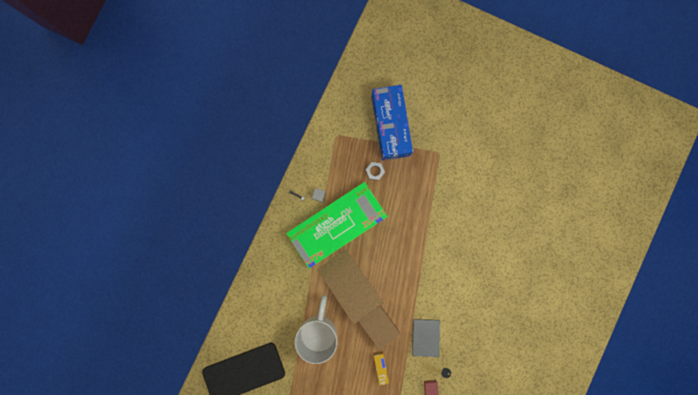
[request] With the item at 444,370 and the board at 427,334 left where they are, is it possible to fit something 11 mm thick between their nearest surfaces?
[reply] yep
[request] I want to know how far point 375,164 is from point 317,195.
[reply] 127 mm
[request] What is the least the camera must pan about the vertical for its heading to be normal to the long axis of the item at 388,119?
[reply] 81 degrees
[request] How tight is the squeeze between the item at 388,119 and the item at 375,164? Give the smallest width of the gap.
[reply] 8 mm
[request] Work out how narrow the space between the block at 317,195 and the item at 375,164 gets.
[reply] 88 mm
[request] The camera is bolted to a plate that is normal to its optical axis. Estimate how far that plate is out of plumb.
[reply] 86 degrees
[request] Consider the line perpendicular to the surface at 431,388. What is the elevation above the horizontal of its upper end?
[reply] 89 degrees
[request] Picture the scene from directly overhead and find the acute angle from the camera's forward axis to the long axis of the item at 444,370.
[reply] 73 degrees
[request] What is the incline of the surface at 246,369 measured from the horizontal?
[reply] 0 degrees
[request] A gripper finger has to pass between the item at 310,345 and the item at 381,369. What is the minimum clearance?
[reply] 75 mm
